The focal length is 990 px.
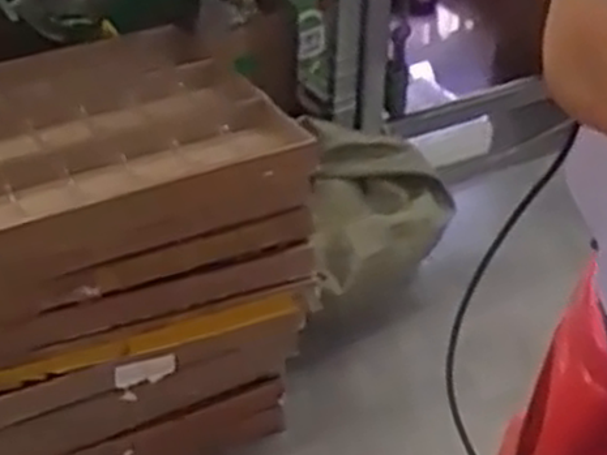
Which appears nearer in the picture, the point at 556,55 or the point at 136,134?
the point at 556,55

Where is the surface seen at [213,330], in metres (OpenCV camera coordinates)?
(-0.127, 0.146, 1.392)

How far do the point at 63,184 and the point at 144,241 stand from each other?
0.143m

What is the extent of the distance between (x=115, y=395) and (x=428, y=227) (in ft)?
2.153

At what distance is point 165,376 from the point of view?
1.400 meters

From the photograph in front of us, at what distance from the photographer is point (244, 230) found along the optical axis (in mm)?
1361

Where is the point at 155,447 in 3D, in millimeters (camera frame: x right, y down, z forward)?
(-226, 339, 1489)

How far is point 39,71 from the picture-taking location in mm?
1556

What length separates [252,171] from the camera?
52.00 inches

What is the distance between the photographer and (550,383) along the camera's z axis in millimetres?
1159

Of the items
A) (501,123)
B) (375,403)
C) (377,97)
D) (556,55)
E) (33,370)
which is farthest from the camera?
(501,123)

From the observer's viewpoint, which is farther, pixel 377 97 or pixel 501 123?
pixel 501 123

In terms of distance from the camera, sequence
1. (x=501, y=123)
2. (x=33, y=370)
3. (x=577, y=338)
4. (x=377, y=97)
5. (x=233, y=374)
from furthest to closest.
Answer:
(x=501, y=123)
(x=377, y=97)
(x=233, y=374)
(x=33, y=370)
(x=577, y=338)

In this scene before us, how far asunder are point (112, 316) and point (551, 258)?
93.4 cm

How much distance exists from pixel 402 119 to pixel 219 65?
1.665 feet

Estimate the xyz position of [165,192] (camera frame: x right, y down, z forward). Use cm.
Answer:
(-18.1, -4.6, 128.6)

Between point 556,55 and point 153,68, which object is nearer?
point 556,55

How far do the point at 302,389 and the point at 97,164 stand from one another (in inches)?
21.57

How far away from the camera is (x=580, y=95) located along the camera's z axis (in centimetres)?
49.7

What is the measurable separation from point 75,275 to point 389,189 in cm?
70.8

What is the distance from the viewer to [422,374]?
5.445 ft

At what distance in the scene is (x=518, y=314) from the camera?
1.885 meters

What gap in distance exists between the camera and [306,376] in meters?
1.690
